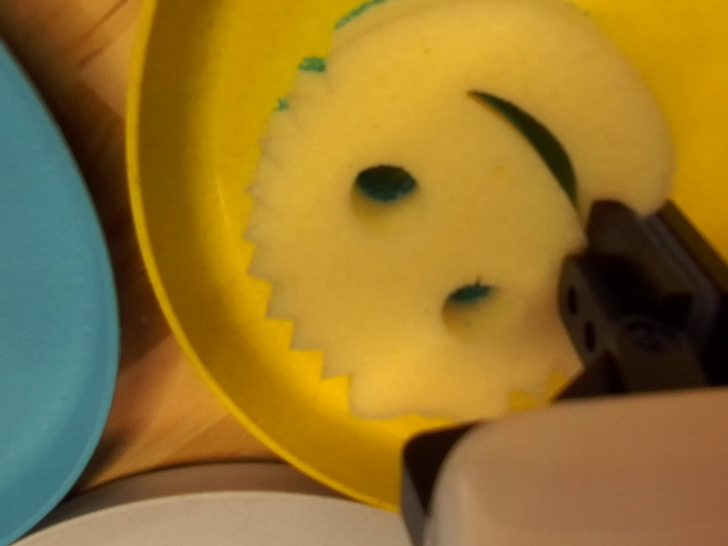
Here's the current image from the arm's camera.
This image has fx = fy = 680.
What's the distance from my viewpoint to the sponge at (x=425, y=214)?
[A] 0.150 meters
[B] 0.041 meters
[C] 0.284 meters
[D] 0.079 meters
A
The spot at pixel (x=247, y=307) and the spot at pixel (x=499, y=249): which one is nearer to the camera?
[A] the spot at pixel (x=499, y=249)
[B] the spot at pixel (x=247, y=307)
A
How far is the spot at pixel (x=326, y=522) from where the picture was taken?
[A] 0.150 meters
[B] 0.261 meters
B
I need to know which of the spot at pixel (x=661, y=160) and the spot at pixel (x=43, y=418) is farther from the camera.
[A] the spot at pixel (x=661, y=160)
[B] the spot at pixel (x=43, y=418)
B
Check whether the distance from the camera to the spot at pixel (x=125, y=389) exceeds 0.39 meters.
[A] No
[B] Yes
A
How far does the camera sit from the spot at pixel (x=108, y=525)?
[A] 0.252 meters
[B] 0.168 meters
A
